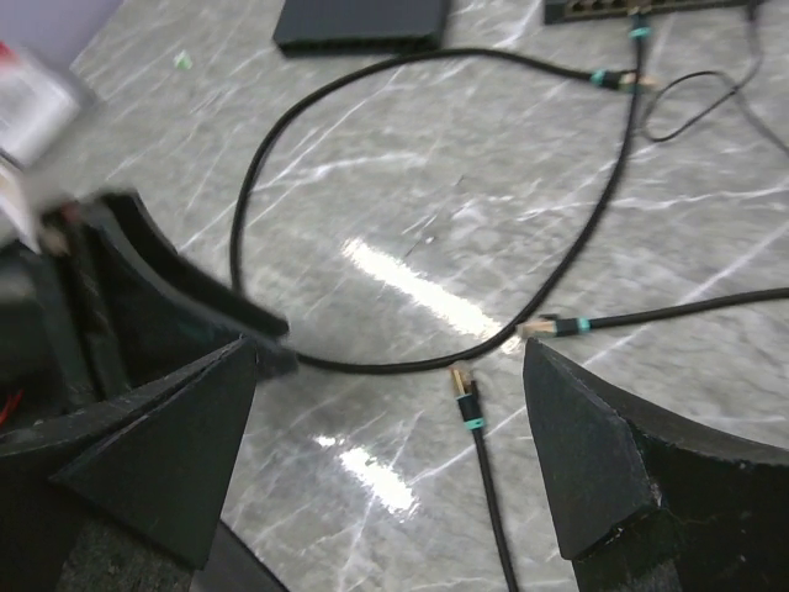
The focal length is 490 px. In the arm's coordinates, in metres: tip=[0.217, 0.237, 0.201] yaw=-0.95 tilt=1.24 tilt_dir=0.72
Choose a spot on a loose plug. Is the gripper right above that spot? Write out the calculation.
Loose plug: at (461, 382)
Where the gripper would land: (478, 413)
Error right in the image ≈ -0.010 m
Error up in the image ≈ 0.021 m
Image right, in the arm's axes = (cos(yaw), sin(yaw)) = (cos(-0.95), sin(-0.95)) = (0.582, -0.813)
Image up, in the arm's axes = (-sin(yaw), cos(yaw)) = (0.813, 0.582)
Move = error right × image right + error up × image up = -0.010 × (0.582, -0.813) + 0.021 × (0.813, 0.582) = (0.011, 0.020) m
Goal = tip + move = (0.217, 0.237) + (0.011, 0.020) = (0.228, 0.257) m
Distance to move = √(0.011² + 0.020²) = 0.023 m
Lined up (within 0.02 m)? 0.023 ≥ 0.02, so no
